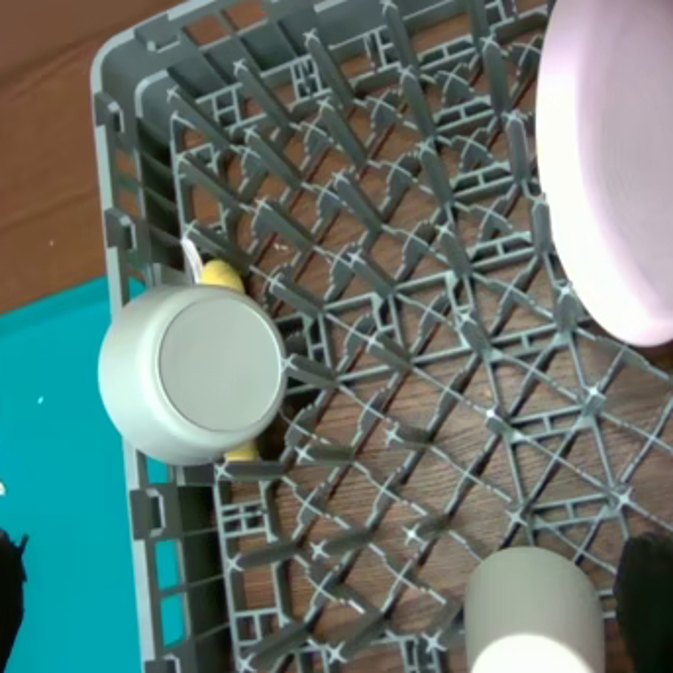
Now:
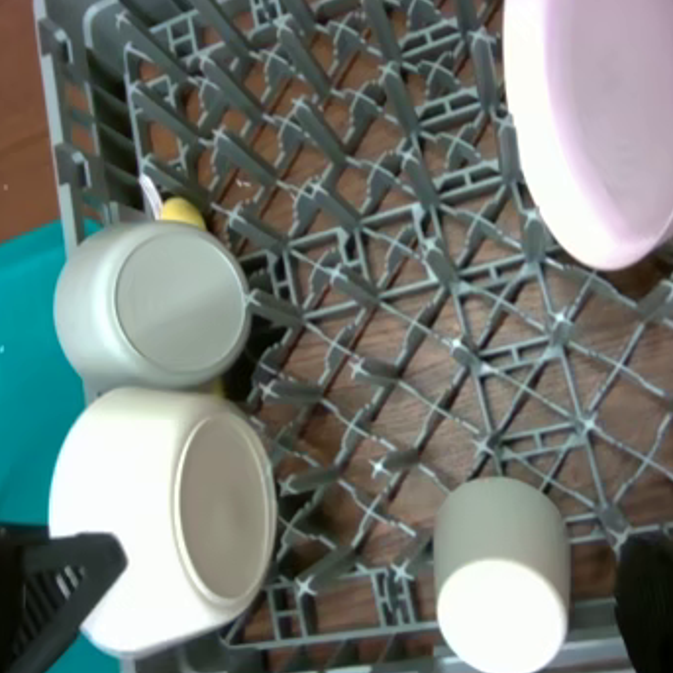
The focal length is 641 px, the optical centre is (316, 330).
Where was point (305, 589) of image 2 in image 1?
[335, 656]
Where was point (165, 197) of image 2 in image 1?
[206, 259]
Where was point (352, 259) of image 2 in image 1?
[385, 324]
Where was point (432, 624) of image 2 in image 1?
out of view
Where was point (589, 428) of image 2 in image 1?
[623, 503]
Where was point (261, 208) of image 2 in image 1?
[298, 272]
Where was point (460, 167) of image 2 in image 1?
[492, 238]
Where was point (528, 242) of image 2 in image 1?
[561, 313]
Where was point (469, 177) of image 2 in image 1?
[502, 247]
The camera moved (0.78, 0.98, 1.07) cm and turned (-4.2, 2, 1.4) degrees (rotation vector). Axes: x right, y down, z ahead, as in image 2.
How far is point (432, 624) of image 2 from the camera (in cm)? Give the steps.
Match in image 1: out of view, so can't triangulate
Depth by eye ≈ 37.6 cm
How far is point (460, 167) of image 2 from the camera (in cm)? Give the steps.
Match in image 1: (492, 238)
Lens distortion: small
Corrected for the turn = (492, 238) rotated by (4.2, -2, -1.4) degrees = (467, 186)
Disparity in y = 186 - 167 = 19 px
Pixels from centre = 186 - 330 = -144 px
Depth = (focal length × move down - pixels from centre × move ahead) / disparity = (641 × 0.98 - (-144) × 1.07) / 19 = (628.18 - (-154.08)) / 19 = 782.26 / 19 = 41.2 cm
